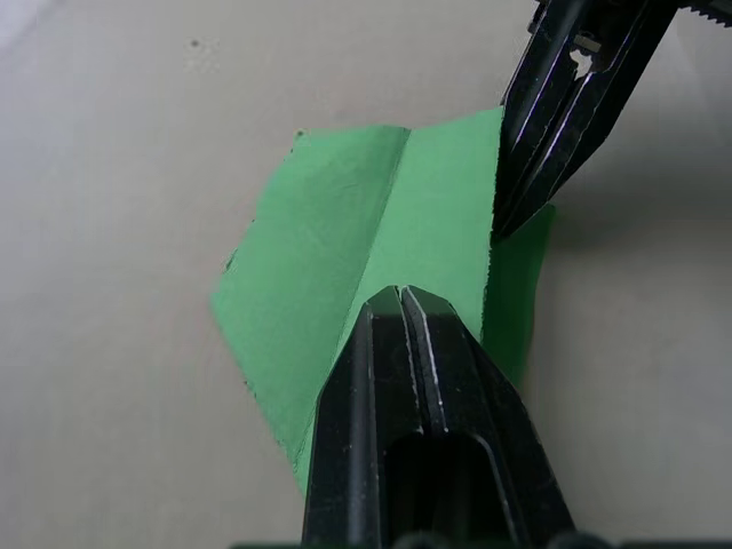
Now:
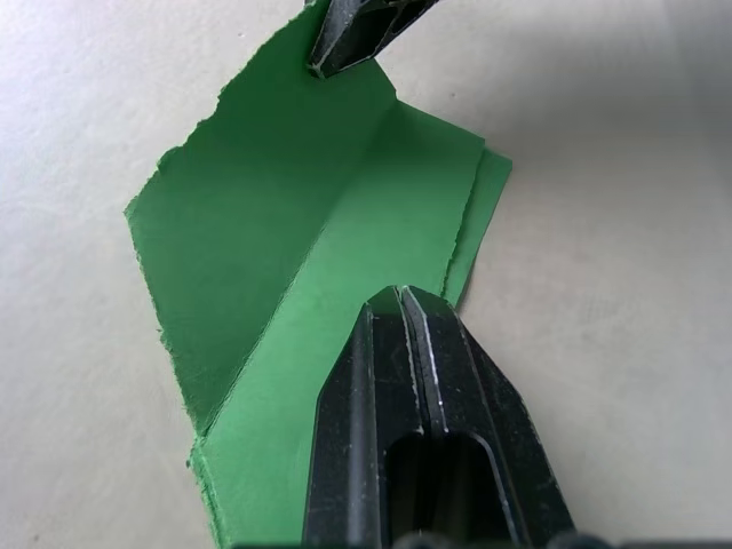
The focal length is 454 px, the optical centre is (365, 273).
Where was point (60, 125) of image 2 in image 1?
[168, 187]
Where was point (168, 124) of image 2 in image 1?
[266, 181]
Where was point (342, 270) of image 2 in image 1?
hidden
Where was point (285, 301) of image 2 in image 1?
hidden
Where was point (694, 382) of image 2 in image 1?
out of view
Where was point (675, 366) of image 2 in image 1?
out of view
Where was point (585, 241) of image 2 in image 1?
[652, 280]
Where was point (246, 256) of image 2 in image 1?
hidden
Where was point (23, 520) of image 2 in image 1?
out of view
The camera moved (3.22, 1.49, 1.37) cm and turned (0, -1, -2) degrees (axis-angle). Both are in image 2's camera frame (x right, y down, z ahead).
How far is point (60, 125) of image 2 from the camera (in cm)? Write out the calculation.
Match in image 1: (168, 187)
Lens distortion: small
Without the rotation = (168, 187) rotated by (0, 1, 2) degrees = (180, 181)
Disparity in x = 180 - 60 = 120 px
Pixels from centre = 180 - 365 = -185 px
Depth = (focal length * move right - pixels from centre * move ahead) / disparity = (454 * 3.22 - (-185) * 1.37) / 120 = (1461.88 - (-253.45)) / 120 = 1715.33 / 120 = 14.3 cm
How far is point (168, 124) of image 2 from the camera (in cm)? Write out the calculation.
Match in image 1: (266, 181)
Lens distortion: small
Without the rotation = (266, 181) rotated by (0, 1, 2) degrees = (278, 178)
Disparity in x = 278 - 168 = 110 px
Pixels from centre = 278 - 365 = -87 px
Depth = (focal length * move right - pixels from centre * move ahead) / disparity = (454 * 3.22 - (-87) * 1.37) / 110 = (1461.88 - (-119.19)) / 110 = 1581.07 / 110 = 14.4 cm
